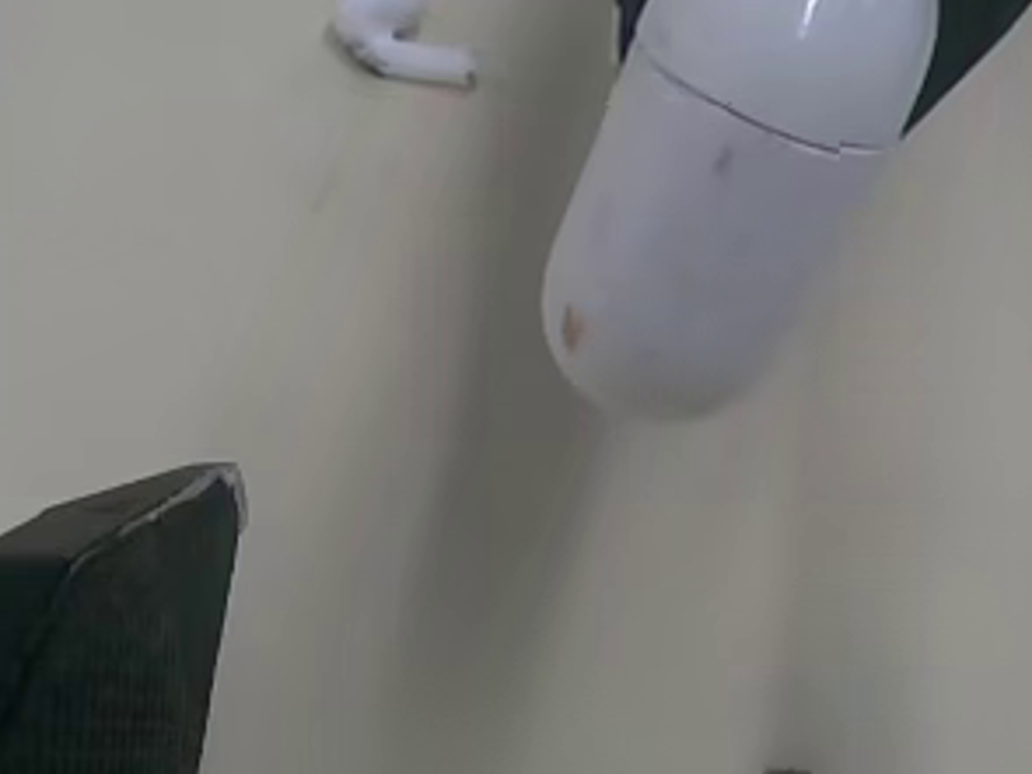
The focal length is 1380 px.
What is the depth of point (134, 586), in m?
0.08
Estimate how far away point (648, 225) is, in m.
0.11
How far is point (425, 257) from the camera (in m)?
0.23
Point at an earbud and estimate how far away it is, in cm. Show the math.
Position in the image: (404, 33)
Edge pixels: (334, 7), (476, 68)
Apparent size = sqrt((476 - 334)^2 + (68 - 7)^2) = 155 px
Real size ≈ 3.0 cm
Depth = focal length * real size / apparent size = 1380 * 3.0 / 155 = 26.7 cm
